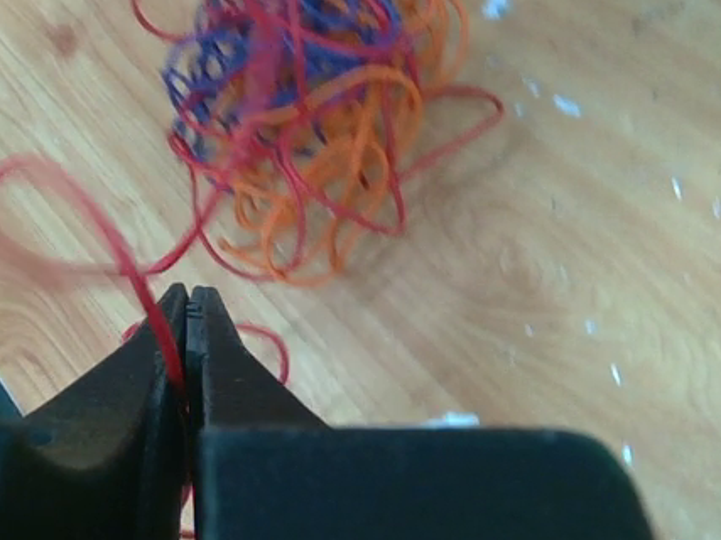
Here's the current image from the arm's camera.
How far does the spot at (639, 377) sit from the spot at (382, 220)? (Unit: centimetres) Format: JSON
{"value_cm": 8}
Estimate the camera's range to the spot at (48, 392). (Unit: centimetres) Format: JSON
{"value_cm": 27}
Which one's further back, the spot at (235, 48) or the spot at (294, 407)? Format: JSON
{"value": "spot at (235, 48)"}
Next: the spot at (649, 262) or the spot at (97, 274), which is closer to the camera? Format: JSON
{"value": "spot at (649, 262)"}
